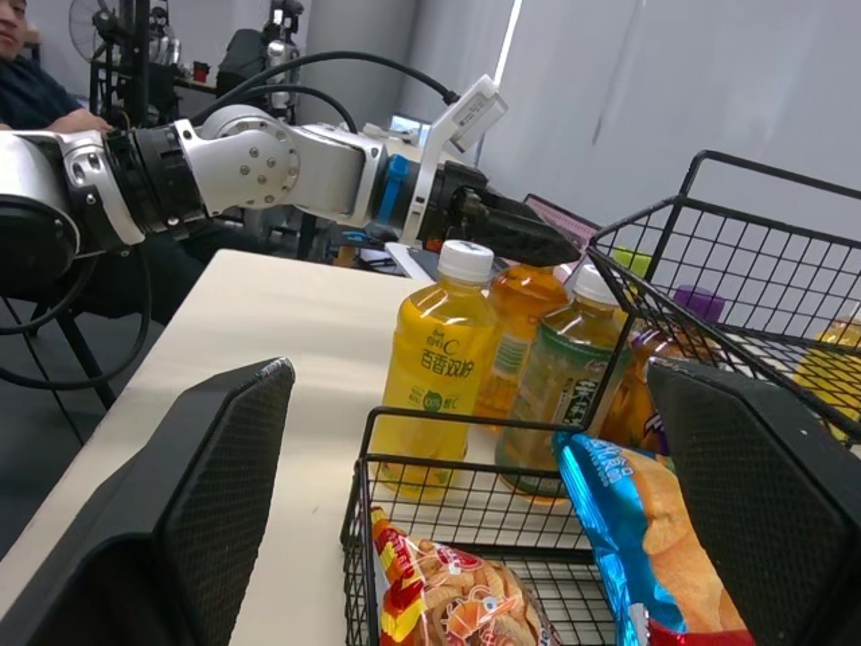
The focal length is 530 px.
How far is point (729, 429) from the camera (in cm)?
7.7
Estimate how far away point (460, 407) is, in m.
0.322
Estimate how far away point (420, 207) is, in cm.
36.5
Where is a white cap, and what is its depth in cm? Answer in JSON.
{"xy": [464, 261], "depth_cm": 30.1}
